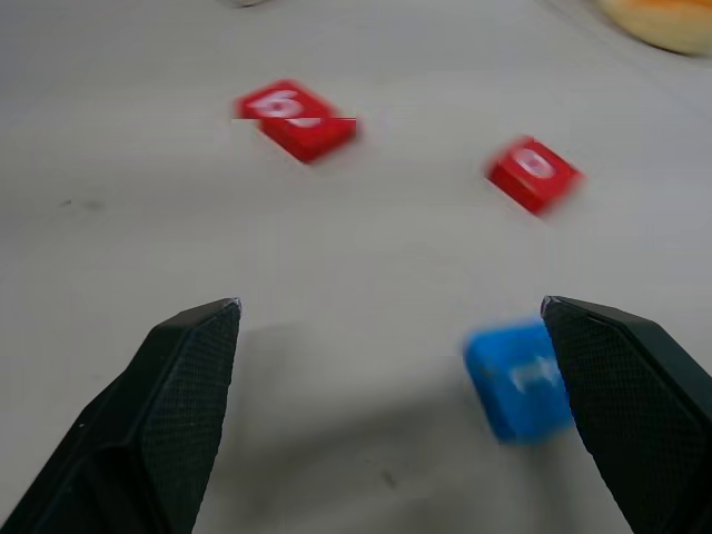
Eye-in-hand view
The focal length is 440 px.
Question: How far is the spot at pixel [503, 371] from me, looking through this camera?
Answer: about 11.0cm

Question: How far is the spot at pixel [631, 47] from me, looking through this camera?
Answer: about 27.6cm

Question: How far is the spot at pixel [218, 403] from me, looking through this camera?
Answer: about 8.5cm

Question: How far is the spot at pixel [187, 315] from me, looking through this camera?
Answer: about 8.5cm

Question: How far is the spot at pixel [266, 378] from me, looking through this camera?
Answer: about 10.8cm

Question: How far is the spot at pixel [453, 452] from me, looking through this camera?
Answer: about 10.7cm

